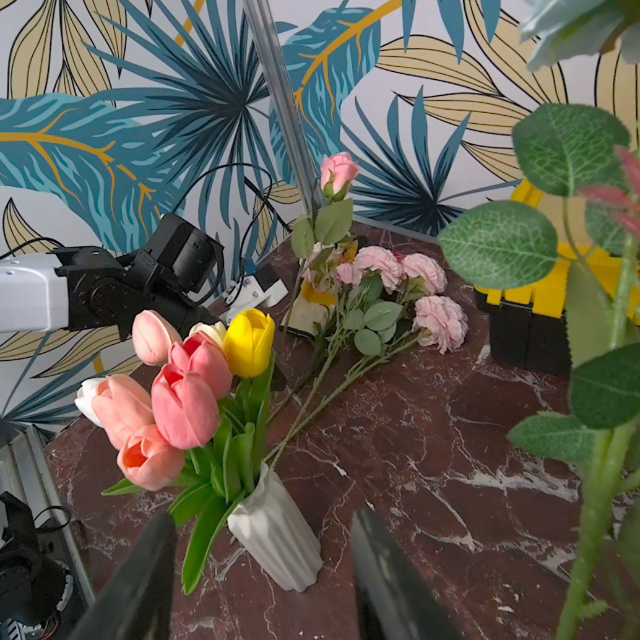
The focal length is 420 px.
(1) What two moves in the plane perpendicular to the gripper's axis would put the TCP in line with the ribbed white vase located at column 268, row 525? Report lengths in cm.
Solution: right by 0.4 cm, down by 23.6 cm
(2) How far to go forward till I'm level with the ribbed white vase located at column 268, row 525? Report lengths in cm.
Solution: ~17.2 cm
